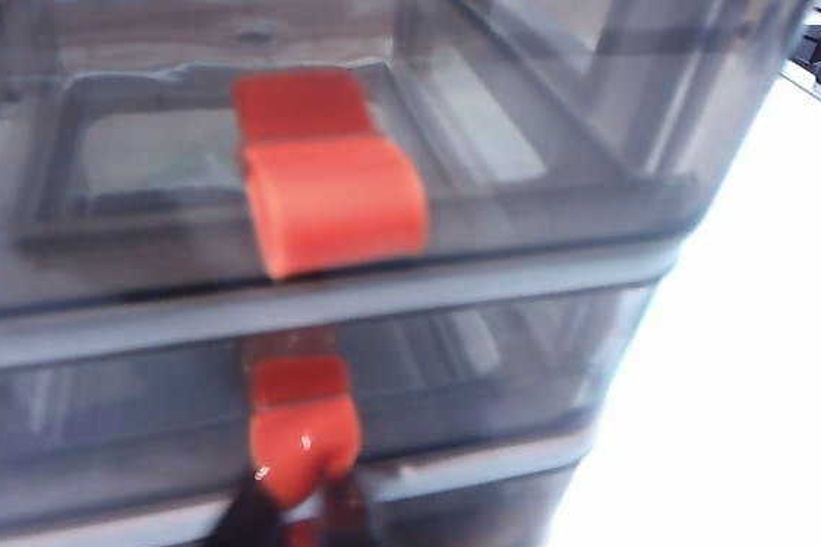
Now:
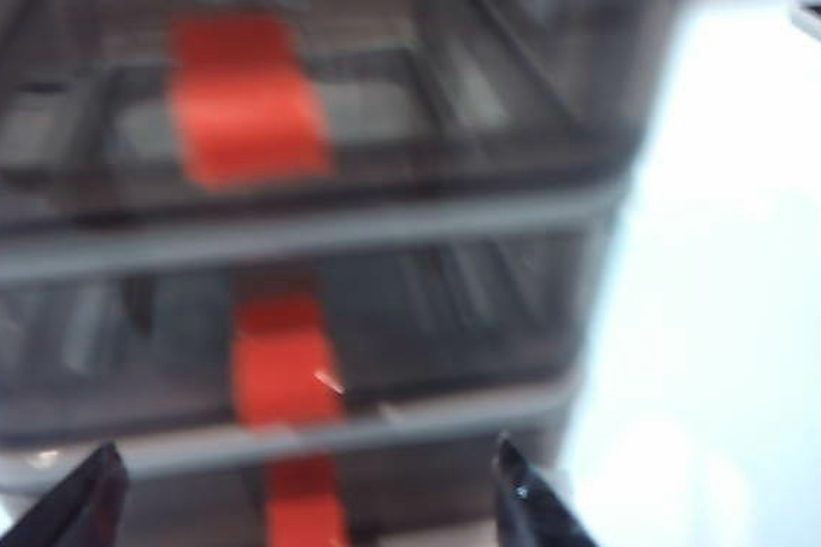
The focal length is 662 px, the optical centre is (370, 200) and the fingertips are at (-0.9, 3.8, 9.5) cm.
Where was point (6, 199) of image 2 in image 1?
[13, 275]
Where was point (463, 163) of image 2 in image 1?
[522, 224]
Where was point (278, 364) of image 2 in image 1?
[308, 441]
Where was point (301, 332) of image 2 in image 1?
[330, 401]
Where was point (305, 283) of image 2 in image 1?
[326, 344]
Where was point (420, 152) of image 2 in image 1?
[471, 212]
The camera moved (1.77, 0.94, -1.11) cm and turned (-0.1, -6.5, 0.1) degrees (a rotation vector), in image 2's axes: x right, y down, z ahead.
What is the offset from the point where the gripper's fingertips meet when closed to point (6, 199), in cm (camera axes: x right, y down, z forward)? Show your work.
In image 1: (13, 275)
Lens distortion: small
Corrected for the turn = (13, 275) rotated by (0.1, 6.5, -0.1) degrees = (105, 271)
Parallax in x = 105 - 6 = 99 px
Pixels from centre = 105 - 370 = -265 px
Depth = (focal length * move right - pixels from centre * move ahead) / parallax = (662 * 1.77 - (-265) * (-1.11)) / 99 = (1171.74 - 294.15) / 99 = 877.59 / 99 = 8.9 cm
Right of the camera = (x - centre x) * depth / focal length = (6 - 370) * 8.9 / 662 = -4.9 cm
Down from the camera = (y - centre y) * depth / focal length = (199 - 200) * 8.9 / 662 = 0.0 cm
From the fingertips = (right, down, depth) - fingertips = (-4.9, 0.0, 8.9) - (-0.9, 3.8, 9.5) = (-4.0, -3.8, -0.6) cm
Between the fingers? no
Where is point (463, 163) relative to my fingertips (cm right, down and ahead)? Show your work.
In image 1: (522, 224)
Lens distortion: small
Corrected for the turn = (522, 224) rotated by (0.1, 6.5, -0.1) degrees = (604, 223)
Parallax in x = 604 - 463 = 141 px
Pixels from centre = 604 - 370 = 234 px
Depth = (focal length * move right - pixels from centre * move ahead) / parallax = (662 * 1.77 - 234 * (-1.11)) / 141 = (1171.74 - (-259.74)) / 141 = 1431.48 / 141 = 10.2 cm
Right of the camera = (x - centre x) * depth / focal length = (463 - 370) * 10.2 / 662 = 1.4 cm
Down from the camera = (y - centre y) * depth / focal length = (163 - 200) * 10.2 / 662 = -0.6 cm
From the fingertips = (right, down, depth) - fingertips = (1.4, -0.6, 10.2) - (-0.9, 3.8, 9.5) = (2.3, -4.4, 0.7) cm
Between the fingers? no
